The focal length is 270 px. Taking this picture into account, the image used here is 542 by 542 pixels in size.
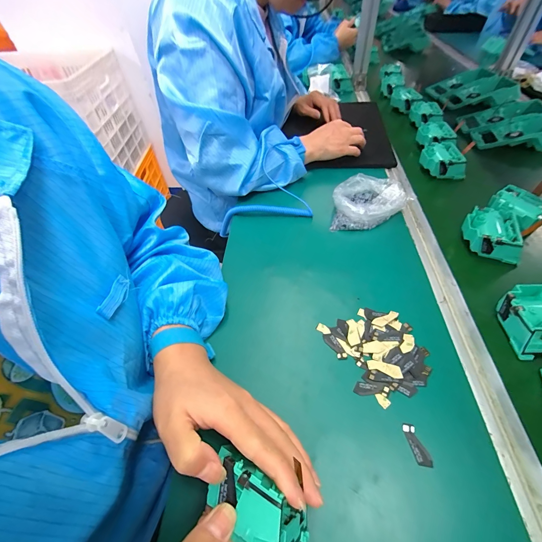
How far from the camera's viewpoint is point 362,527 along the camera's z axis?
22.0 centimetres

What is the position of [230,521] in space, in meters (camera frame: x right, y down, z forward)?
(-0.026, 0.163, 0.173)

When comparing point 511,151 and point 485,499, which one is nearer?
point 485,499

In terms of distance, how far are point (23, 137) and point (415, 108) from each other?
816 mm

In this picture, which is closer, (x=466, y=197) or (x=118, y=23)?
(x=466, y=197)

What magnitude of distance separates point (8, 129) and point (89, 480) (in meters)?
0.232

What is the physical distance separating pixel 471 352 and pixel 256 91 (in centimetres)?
52.4

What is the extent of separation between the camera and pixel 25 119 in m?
0.195

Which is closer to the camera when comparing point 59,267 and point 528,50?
point 59,267

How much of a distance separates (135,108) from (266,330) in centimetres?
151.7

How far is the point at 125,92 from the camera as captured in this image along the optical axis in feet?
4.106

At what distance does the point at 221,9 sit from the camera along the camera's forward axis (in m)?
0.403

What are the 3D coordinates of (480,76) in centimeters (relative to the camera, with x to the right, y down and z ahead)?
(64.6, -60.0, 83.5)

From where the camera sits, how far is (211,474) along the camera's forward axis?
0.614 ft

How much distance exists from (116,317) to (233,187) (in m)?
0.328

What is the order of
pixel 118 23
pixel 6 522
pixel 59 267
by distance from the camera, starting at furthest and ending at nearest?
pixel 118 23, pixel 59 267, pixel 6 522

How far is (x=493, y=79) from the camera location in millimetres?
793

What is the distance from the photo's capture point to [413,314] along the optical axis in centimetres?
34.1

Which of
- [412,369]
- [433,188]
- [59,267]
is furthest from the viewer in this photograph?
[433,188]

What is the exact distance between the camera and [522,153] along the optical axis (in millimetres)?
616

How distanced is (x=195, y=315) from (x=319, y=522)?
0.738 ft

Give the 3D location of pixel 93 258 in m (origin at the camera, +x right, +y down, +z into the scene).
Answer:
(-0.147, -0.010, 0.228)

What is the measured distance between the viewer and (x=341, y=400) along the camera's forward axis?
0.282 m
